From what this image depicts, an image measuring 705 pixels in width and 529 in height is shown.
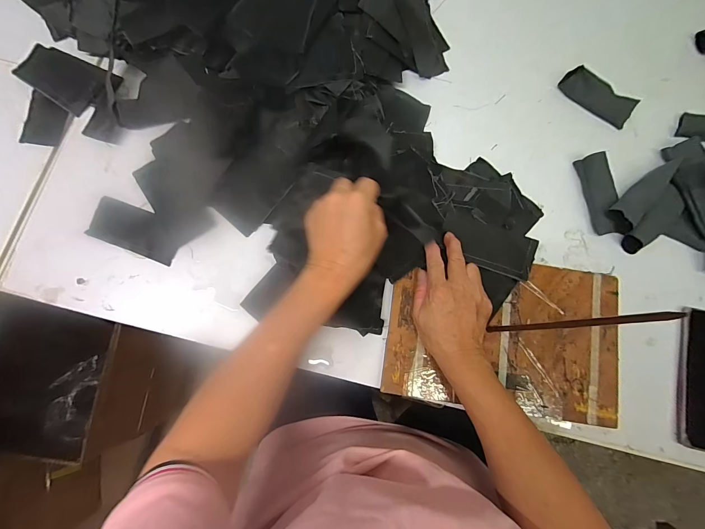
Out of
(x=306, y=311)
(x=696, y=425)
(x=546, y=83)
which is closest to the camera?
(x=306, y=311)

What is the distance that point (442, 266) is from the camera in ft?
1.23

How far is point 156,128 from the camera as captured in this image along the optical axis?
0.43 meters

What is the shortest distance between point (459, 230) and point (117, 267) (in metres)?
0.43

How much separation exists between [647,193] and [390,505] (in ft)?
1.50

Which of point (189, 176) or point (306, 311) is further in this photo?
point (189, 176)

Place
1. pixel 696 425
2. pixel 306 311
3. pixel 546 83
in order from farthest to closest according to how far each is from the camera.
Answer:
1. pixel 546 83
2. pixel 696 425
3. pixel 306 311

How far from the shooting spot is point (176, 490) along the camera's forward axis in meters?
0.22

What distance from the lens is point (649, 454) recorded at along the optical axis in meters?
0.38

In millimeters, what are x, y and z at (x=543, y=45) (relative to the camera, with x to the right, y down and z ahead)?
(278, -319, 471)

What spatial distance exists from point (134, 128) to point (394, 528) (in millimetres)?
532

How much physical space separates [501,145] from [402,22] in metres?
0.22

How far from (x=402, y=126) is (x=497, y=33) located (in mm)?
214

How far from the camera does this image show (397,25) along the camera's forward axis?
442 mm

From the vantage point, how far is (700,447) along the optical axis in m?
0.37

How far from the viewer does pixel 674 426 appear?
38.0 centimetres

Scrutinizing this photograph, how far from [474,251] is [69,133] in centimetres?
55.8

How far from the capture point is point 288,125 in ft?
1.41

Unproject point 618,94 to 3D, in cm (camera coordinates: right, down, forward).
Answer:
(37.0, -23.6, 45.0)

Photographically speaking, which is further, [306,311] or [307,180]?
[307,180]

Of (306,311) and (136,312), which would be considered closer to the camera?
(306,311)

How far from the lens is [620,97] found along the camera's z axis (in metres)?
0.45

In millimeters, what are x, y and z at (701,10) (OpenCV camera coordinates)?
(523, -381, 486)
